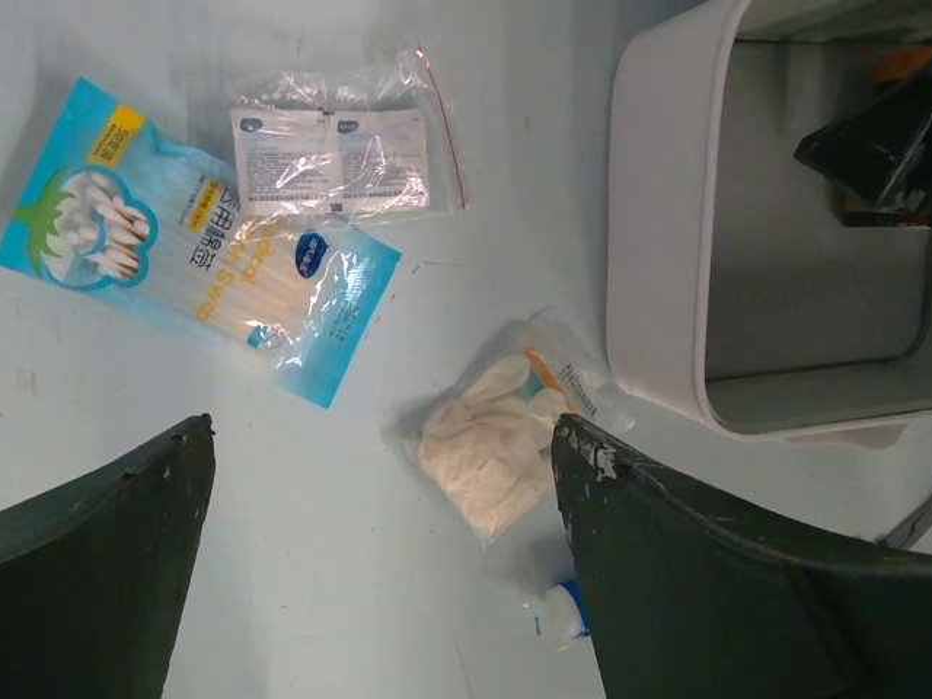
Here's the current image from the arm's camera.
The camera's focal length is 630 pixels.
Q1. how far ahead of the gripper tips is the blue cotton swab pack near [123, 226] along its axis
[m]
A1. Still 0.152 m.

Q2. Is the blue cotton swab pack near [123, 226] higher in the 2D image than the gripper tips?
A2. Yes.

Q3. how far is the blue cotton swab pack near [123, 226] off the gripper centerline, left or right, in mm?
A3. For the blue cotton swab pack near [123, 226]: 122 mm left.

